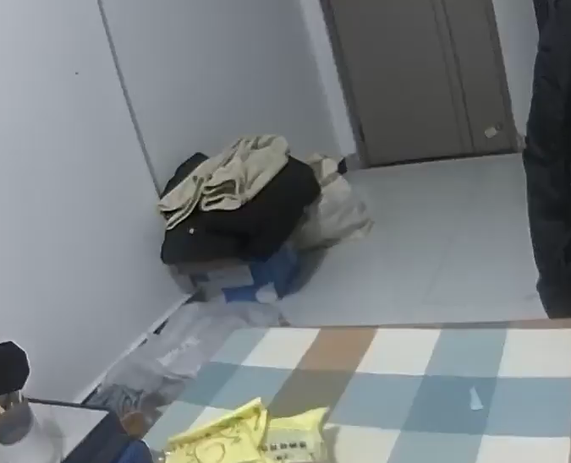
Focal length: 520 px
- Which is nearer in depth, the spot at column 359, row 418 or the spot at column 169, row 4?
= spot at column 359, row 418
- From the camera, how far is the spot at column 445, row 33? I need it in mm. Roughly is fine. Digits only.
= 2321
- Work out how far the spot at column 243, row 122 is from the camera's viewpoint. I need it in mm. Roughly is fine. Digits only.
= 2021
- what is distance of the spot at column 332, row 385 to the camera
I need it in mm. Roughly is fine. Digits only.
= 430
